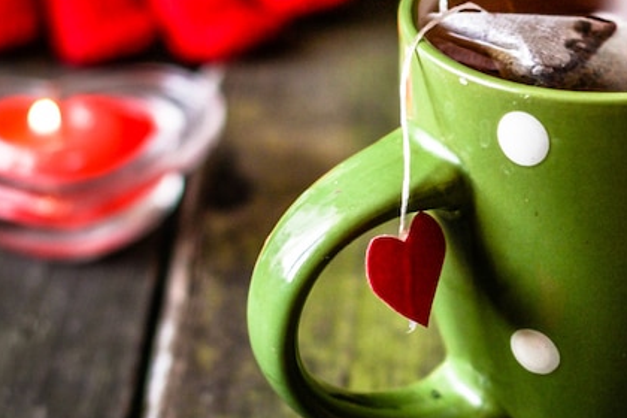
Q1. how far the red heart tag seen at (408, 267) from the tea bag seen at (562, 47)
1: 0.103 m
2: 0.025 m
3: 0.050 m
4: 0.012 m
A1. 3: 0.050 m

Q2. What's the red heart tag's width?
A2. 0.019 m

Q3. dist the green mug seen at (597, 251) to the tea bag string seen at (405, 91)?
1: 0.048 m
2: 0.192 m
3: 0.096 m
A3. 1: 0.048 m

